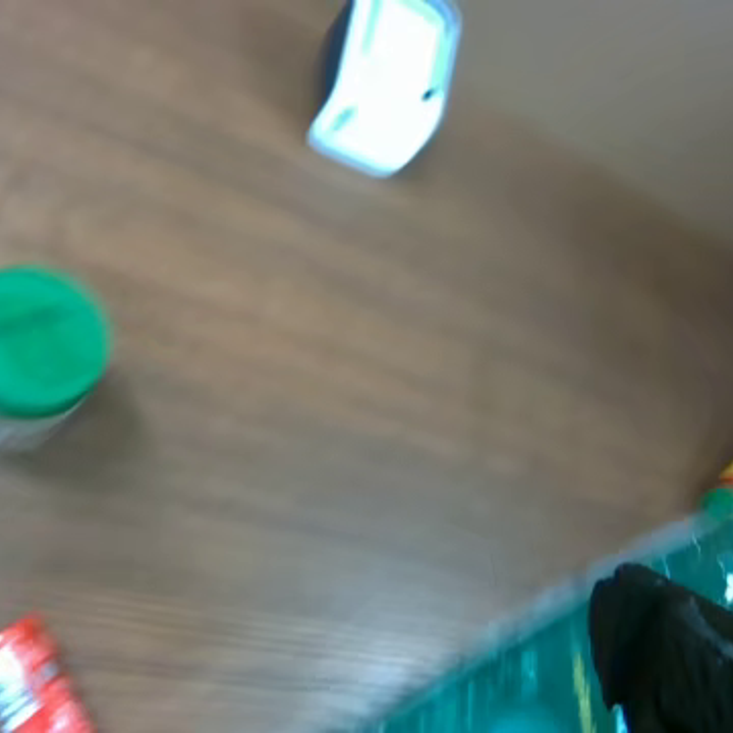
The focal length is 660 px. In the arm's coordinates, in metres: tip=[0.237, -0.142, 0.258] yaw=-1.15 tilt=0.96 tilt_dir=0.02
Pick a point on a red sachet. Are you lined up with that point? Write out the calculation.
Red sachet: pixel (19, 683)
Spot straight below the gripper: (13, 631)
Offset right in the image ≈ 0.006 m
Offset up in the image ≈ -0.023 m
Image right, in the arm's axes = (cos(yaw), sin(yaw)) = (cos(-1.15), sin(-1.15)) = (0.408, -0.913)
Image up, in the arm's axes = (-sin(yaw), cos(yaw)) = (0.913, 0.408)
Move = offset right × image right + offset up × image up = 0.006 × (0.408, -0.913) + (-0.023) × (0.913, 0.408) = (-0.019, -0.015) m
New position = tip + move = (0.237, -0.142) + (-0.019, -0.015) = (0.218, -0.157) m
Distance to move = √((-0.019)² + (-0.015)²) = 0.024 m
Lined up (within 0.02 m)? 0.024 ≥ 0.02, so no
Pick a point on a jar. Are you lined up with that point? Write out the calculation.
Jar: pixel (29, 343)
Spot straight below the gripper: (13, 631)
Offset right in the image ≈ -0.023 m (as if seen from straight overhead; perspective puts the point's pixel right of the landing spot)
Offset up in the image ≈ 0.112 m
Image right, in the arm's axes = (cos(yaw), sin(yaw)) = (cos(-1.15), sin(-1.15)) = (0.408, -0.913)
Image up, in the arm's axes = (-sin(yaw), cos(yaw)) = (0.913, 0.408)
Move = offset right × image right + offset up × image up = -0.023 × (0.408, -0.913) + 0.112 × (0.913, 0.408) = (0.093, 0.067) m
New position = tip + move = (0.237, -0.142) + (0.093, 0.067) = (0.330, -0.075) m
Distance to move = √(0.093² + 0.067²) = 0.115 m
Lined up (within 0.02 m)? 0.115 ≥ 0.02, so no
